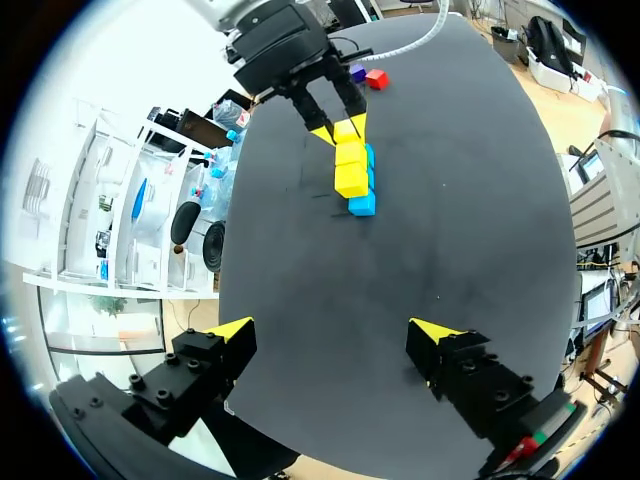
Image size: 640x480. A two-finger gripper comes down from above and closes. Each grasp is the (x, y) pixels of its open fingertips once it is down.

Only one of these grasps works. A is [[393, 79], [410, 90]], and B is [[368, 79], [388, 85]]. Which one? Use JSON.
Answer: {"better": "B", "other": "misses"}

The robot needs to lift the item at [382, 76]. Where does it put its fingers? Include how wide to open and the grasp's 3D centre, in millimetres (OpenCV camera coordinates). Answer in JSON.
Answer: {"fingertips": [[366, 90], [390, 75]], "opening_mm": 67, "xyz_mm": [97, -321, 319]}

